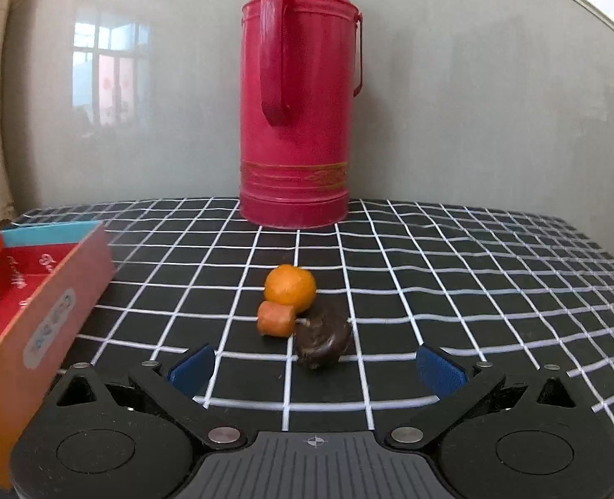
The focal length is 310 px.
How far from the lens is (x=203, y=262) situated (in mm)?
296

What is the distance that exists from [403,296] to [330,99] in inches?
8.75

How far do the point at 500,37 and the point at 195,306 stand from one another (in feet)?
2.012

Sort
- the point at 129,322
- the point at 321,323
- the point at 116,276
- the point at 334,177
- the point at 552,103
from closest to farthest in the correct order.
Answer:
the point at 321,323 < the point at 129,322 < the point at 116,276 < the point at 334,177 < the point at 552,103

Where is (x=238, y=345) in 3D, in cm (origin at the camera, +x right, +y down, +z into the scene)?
(-4.6, 6.3, 19.8)

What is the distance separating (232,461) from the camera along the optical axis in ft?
0.153

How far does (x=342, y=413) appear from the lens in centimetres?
15.3

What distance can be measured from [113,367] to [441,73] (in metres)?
0.556

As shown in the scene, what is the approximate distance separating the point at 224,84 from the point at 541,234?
56.2 cm

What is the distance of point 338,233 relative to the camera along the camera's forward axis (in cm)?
36.4

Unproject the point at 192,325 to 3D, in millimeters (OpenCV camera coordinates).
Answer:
(-85, 54, 214)

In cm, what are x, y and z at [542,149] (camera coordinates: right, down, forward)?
(45.0, -20.2, 45.4)

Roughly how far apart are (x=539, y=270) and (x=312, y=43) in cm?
36.6

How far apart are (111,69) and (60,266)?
42.7cm

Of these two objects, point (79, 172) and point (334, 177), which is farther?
point (79, 172)

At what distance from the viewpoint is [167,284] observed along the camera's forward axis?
258mm

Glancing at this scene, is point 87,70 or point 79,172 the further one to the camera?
point 79,172

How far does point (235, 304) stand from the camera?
23.9 cm

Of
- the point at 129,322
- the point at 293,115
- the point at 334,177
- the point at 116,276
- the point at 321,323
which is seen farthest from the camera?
the point at 334,177

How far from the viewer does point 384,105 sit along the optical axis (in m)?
0.439

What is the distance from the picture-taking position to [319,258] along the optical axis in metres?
0.309

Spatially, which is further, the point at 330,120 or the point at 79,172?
the point at 79,172

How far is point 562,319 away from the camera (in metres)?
0.218
